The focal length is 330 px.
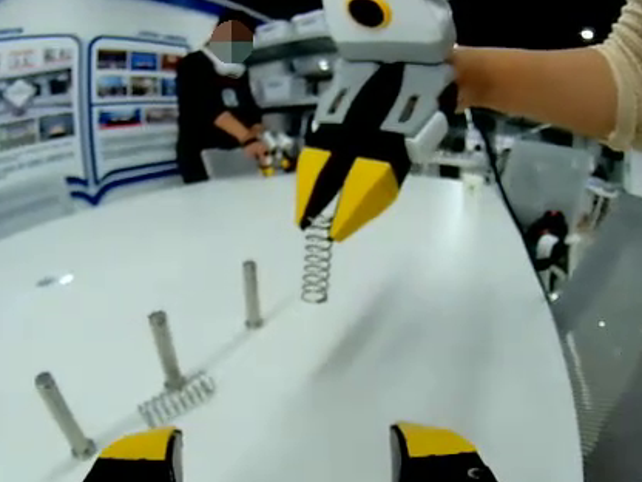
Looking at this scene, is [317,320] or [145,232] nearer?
[317,320]

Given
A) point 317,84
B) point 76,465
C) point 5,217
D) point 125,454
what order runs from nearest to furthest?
point 125,454
point 76,465
point 5,217
point 317,84

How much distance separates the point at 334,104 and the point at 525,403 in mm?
240

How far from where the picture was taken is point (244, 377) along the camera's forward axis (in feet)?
0.676

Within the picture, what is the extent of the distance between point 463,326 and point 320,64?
10.231 feet

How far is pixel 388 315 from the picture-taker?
294mm

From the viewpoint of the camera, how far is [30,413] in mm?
134

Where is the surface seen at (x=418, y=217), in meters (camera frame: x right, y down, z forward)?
(0.215, -0.055, 0.696)

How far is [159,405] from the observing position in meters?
0.169

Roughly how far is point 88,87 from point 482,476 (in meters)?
2.465

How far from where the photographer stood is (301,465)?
0.139m

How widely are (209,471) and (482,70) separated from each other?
32.7 cm

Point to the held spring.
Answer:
(317, 261)

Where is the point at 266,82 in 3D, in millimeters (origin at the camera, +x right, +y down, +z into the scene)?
(-435, -1390, 2595)

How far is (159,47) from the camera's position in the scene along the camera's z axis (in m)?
2.032

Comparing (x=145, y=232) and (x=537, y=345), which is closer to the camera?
(x=537, y=345)

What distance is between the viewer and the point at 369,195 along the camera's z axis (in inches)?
6.61

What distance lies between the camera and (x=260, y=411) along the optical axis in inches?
6.93
